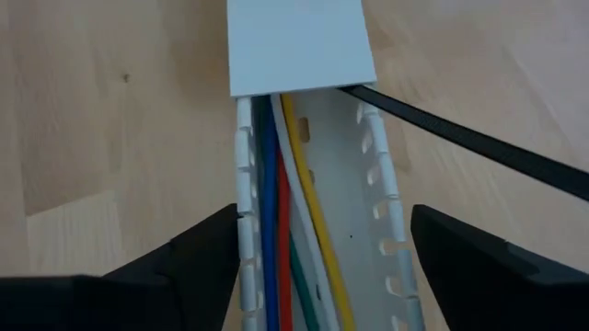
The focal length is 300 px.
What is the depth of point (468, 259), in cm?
7.4
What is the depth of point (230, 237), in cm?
9.0
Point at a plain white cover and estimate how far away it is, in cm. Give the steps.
Pixel: (299, 46)
Edges: (229, 48), (368, 42)
Size in the image = √((368 − 229)² + (48 − 42)²) = 139 px
Actual size ≈ 5.0 cm
Depth = focal length × actual size ÷ size in the image = 300 × 5.0 ÷ 139 = 10.8 cm
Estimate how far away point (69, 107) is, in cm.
16.2
